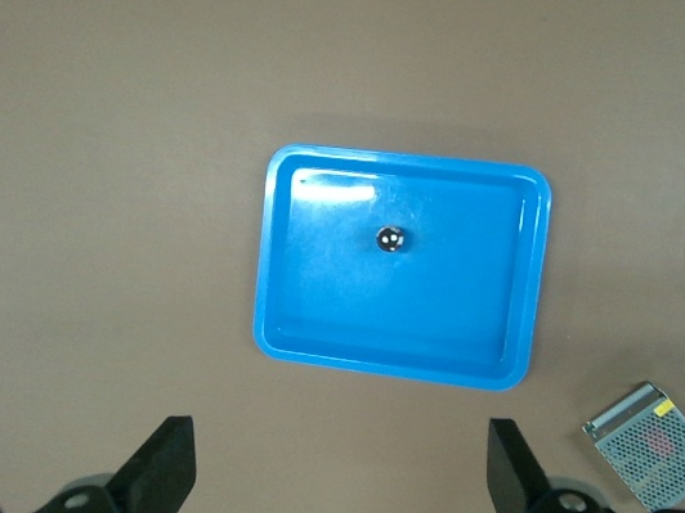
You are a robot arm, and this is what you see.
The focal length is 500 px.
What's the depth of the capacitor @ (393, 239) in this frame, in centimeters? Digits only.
57.7

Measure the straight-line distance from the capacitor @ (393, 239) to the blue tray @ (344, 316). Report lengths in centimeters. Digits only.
12.4

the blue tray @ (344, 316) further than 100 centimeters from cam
no

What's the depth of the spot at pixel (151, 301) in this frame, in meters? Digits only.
0.674

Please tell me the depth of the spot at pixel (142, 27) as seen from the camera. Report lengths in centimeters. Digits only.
64.9

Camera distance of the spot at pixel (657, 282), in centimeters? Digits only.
56.6

